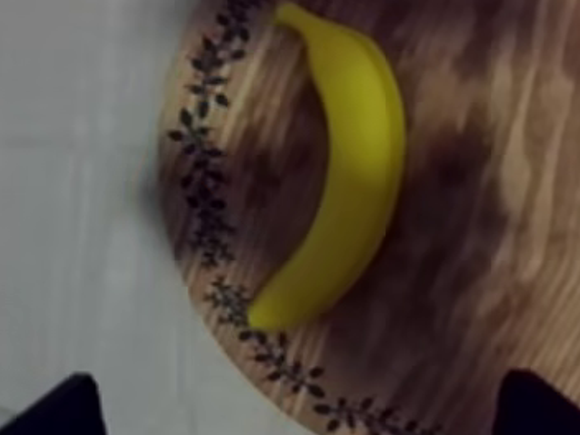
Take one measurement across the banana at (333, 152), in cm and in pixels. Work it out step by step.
Real span ≈ 12.6 cm
Endpoints: (318, 313), (345, 26)
Span in the image = √((345 - 318)² + (313 - 26)²) = 288 px
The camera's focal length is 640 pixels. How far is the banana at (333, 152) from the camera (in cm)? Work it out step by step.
Depth = focal length × real span / span in the image = 640 × 12.6 / 288 = 28.0 cm
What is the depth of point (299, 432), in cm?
32.6
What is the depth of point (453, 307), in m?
0.296
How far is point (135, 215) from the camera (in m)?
0.319
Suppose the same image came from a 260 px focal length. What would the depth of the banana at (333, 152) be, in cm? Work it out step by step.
Depth = focal length × real span / span in the image = 260 × 12.6 / 288 = 11.4 cm
